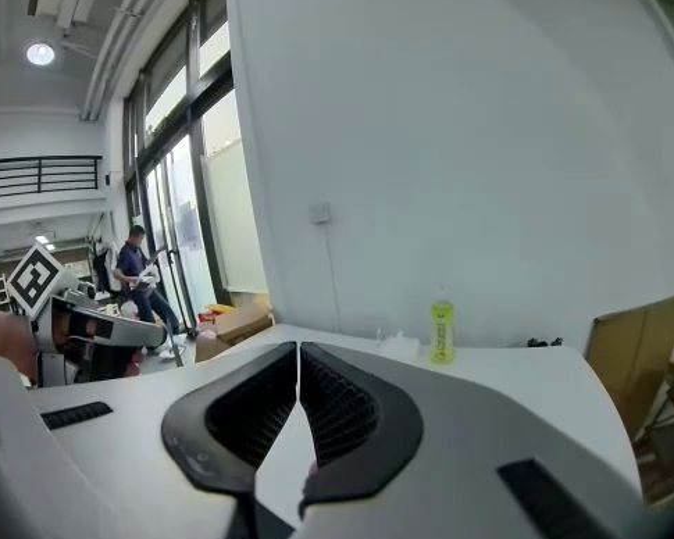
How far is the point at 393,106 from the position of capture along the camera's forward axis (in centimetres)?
59.8

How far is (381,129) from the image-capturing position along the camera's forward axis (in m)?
0.64

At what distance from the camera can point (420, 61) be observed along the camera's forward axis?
0.51 metres

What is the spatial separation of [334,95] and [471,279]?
32.79 inches

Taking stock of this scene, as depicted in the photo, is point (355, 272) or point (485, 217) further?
point (355, 272)

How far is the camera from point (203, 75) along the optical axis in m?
1.04

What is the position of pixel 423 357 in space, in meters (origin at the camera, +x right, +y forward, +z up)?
(0.257, 0.606, -0.262)

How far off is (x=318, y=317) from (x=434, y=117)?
0.90m

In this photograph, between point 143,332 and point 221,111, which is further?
point 221,111

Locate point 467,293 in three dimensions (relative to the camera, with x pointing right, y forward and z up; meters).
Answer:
(0.441, 0.681, -0.090)

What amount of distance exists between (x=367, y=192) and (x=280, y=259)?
49.2 centimetres

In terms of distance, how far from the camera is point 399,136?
0.63 m

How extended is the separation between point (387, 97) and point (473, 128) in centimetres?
30.8

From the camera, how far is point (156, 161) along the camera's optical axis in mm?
1627

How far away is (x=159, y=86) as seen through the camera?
143.7 centimetres

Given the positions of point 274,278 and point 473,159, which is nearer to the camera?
point 473,159

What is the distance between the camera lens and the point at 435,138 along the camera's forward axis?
588 millimetres
